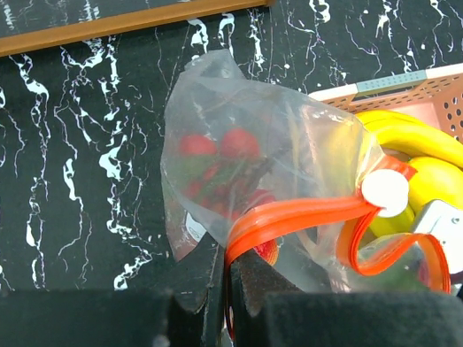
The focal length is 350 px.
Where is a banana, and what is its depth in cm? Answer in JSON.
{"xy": [410, 138], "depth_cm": 37.7}
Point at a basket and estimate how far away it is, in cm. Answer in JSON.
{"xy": [449, 97], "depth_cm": 42.2}
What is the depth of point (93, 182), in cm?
42.9
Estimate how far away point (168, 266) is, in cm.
42.0
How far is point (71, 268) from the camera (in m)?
0.42
